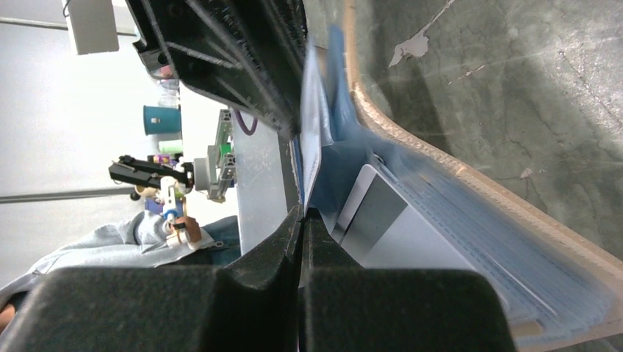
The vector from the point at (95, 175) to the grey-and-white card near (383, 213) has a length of 292 centimeters.
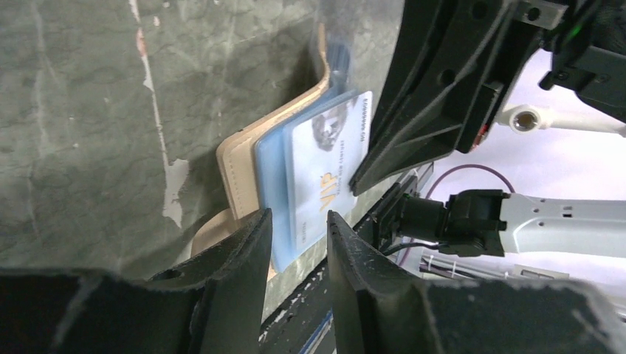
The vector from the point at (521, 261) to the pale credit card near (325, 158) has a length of 78 centimeters.
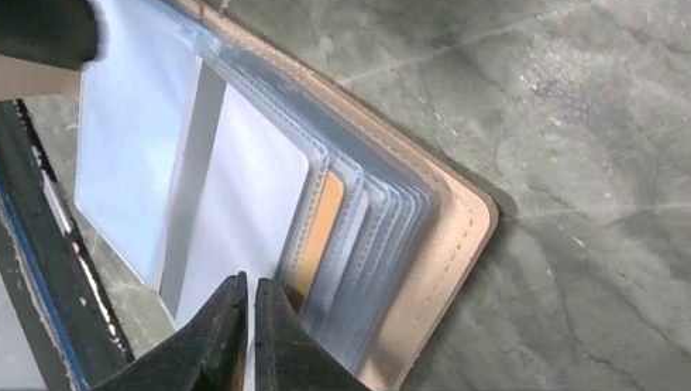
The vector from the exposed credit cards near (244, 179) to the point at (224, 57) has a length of 3 centimeters.
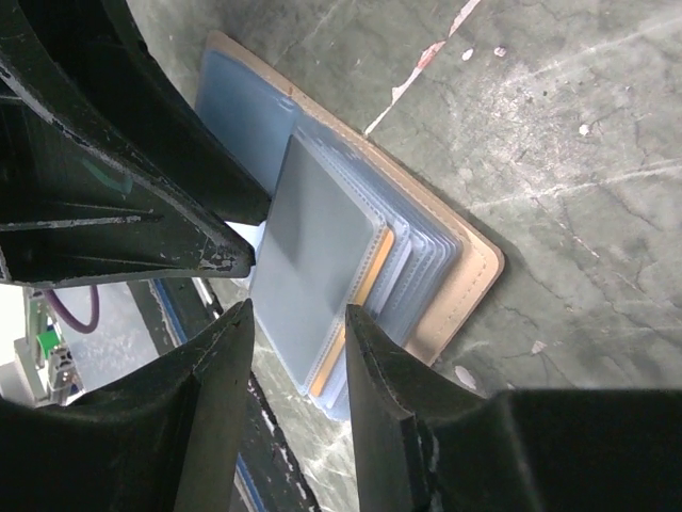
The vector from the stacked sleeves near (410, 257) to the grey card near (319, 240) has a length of 4 centimeters.
